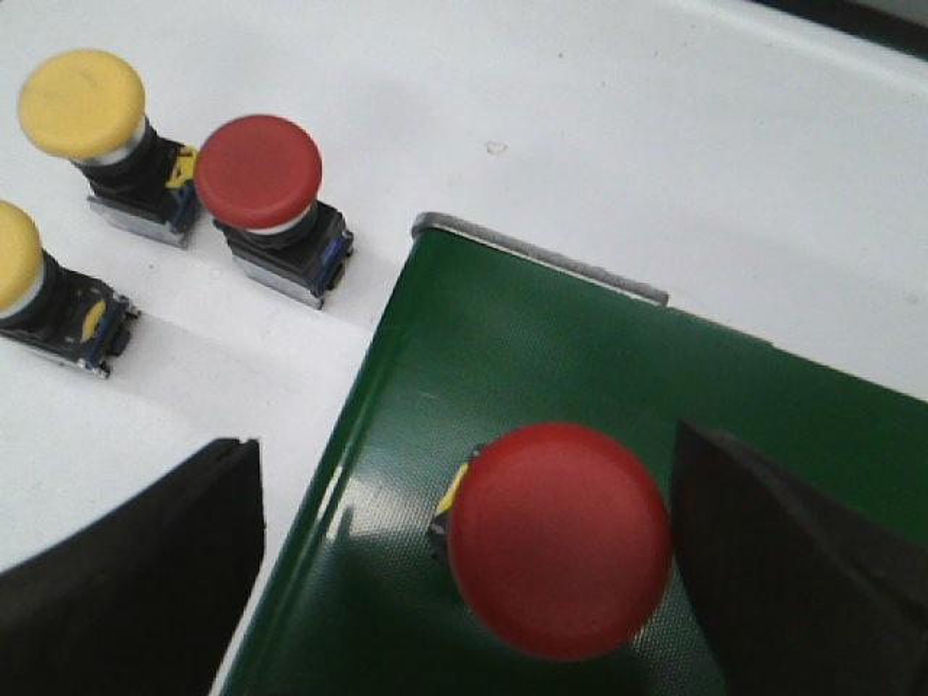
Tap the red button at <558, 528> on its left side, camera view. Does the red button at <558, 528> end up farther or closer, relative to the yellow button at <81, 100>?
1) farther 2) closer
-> 1) farther
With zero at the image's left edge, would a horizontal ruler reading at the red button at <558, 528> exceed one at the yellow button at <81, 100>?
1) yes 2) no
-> 1) yes
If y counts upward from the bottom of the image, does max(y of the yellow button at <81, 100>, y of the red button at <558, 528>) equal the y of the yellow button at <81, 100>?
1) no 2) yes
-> 2) yes
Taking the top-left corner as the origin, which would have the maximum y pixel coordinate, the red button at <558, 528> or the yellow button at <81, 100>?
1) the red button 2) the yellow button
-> 1) the red button
